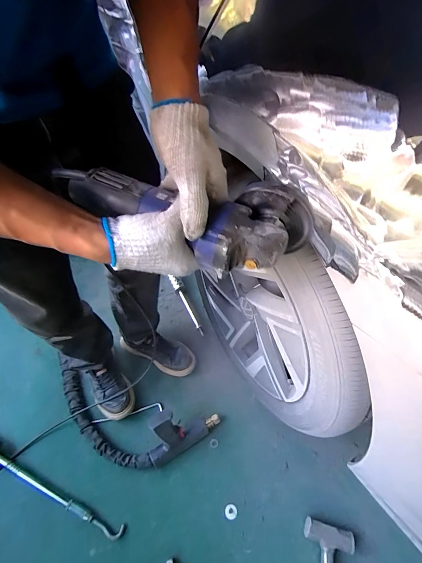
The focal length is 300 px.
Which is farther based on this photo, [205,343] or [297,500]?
[205,343]

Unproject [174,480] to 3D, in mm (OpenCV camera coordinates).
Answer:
(-96, 526, 789)

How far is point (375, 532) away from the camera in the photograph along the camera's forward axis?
73.4 cm

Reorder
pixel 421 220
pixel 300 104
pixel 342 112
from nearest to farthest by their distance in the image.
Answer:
pixel 421 220
pixel 342 112
pixel 300 104

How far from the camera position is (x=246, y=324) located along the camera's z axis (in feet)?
2.518

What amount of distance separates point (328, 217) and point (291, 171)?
72mm

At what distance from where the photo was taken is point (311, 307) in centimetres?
45.9

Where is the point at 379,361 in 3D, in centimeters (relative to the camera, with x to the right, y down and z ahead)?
(19.4, 9.2, 34.2)

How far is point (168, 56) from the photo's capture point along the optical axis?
0.292 m

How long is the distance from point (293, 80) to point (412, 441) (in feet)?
1.399

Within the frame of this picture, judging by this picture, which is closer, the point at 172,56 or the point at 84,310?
the point at 172,56

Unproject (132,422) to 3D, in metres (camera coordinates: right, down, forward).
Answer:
(-0.225, 0.405, 0.853)

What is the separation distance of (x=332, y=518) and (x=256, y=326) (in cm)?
52.3

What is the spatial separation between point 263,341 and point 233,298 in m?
0.140

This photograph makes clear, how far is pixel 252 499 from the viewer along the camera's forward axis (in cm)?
77.0

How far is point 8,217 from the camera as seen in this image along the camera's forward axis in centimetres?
28.1

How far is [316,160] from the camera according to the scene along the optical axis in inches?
12.42

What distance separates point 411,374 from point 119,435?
0.775m

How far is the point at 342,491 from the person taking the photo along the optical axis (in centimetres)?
78.3

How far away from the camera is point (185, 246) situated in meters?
0.339

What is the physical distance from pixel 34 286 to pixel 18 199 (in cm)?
24.1

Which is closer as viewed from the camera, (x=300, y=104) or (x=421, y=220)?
(x=421, y=220)

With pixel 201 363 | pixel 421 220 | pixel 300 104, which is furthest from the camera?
pixel 201 363
